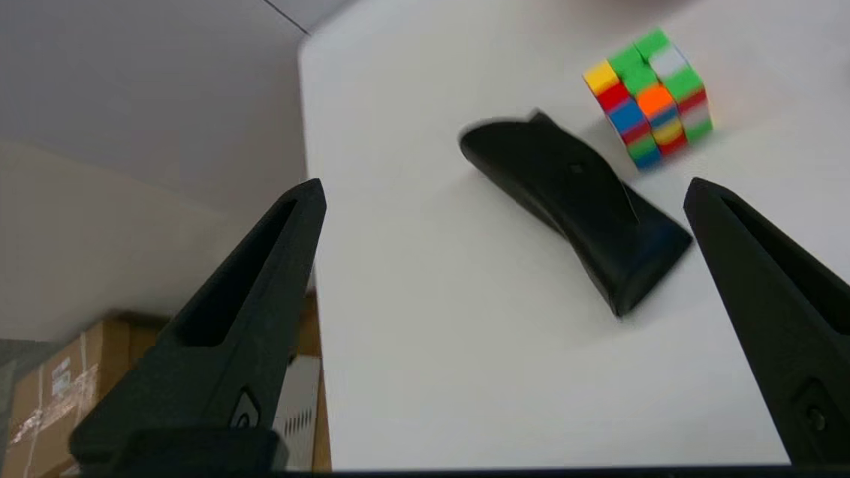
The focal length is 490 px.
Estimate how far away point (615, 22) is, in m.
0.385
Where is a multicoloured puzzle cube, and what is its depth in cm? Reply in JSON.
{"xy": [646, 85], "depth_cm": 29.1}
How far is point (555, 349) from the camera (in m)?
0.324
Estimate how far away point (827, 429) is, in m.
0.073
